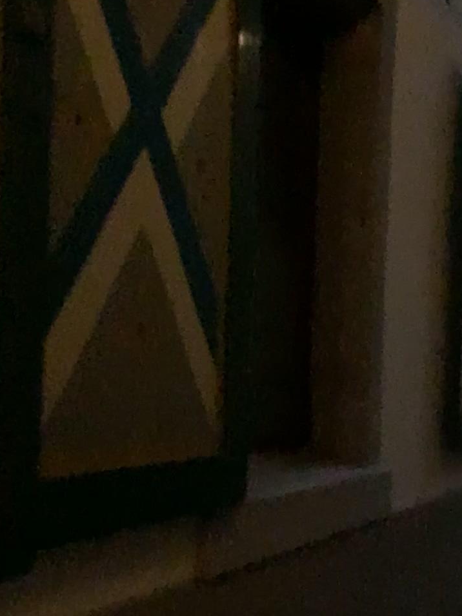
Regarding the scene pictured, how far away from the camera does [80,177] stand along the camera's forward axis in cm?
190

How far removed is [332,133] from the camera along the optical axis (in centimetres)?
347

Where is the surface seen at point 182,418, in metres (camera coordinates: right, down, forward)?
(-0.10, 0.24, 2.25)

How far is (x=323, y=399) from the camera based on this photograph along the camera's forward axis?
3.42 meters

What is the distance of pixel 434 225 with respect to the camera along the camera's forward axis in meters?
3.93

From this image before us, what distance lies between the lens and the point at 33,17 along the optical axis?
173 centimetres

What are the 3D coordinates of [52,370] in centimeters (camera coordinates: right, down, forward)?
(-32, 11, 183)

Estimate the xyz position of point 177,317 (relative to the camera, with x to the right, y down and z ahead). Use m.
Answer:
(-0.11, 0.02, 2.23)

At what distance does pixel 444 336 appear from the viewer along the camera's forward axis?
4.07m

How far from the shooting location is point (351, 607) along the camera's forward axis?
10.5ft

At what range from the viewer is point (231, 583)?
8.31ft

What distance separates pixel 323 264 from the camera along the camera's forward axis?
3462mm
